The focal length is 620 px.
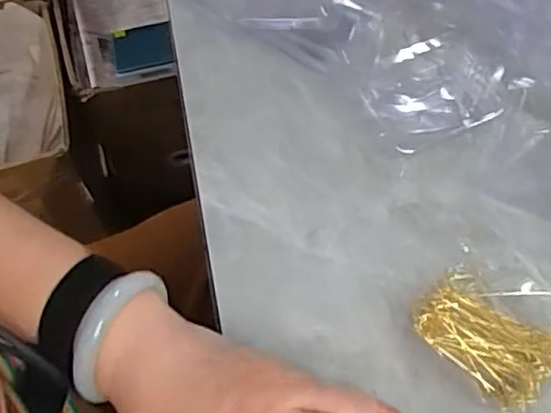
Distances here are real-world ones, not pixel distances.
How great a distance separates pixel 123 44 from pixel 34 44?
0.18 metres

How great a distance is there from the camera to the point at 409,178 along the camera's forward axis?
39.8 centimetres

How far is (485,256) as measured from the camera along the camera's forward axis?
1.226 ft

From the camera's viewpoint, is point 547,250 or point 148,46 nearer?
point 547,250

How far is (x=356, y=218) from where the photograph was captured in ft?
1.26

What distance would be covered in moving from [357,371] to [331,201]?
10.0cm

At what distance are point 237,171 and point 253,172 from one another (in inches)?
0.42

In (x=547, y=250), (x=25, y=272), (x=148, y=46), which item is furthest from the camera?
(x=148, y=46)

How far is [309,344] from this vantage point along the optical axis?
1.157 ft

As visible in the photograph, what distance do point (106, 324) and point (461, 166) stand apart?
23.7 cm

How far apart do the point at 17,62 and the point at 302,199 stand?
0.80 metres

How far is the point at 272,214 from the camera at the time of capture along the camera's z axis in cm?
38.3

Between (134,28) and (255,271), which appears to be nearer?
(255,271)

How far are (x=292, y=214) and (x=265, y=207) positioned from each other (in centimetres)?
1.7

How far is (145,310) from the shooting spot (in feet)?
1.04

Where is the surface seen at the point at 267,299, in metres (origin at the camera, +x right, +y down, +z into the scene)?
(-0.005, 0.053, 0.363)

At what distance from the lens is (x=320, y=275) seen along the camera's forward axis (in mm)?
369

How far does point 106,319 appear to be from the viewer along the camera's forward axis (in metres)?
0.31

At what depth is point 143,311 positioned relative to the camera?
31.6cm

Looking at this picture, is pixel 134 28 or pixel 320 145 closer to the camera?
pixel 320 145

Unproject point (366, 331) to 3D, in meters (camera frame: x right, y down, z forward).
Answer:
(0.050, 0.069, 0.355)

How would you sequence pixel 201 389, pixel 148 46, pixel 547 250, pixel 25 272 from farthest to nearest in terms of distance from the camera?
1. pixel 148 46
2. pixel 547 250
3. pixel 25 272
4. pixel 201 389

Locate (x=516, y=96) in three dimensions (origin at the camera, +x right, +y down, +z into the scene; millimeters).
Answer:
(160, -73, 412)
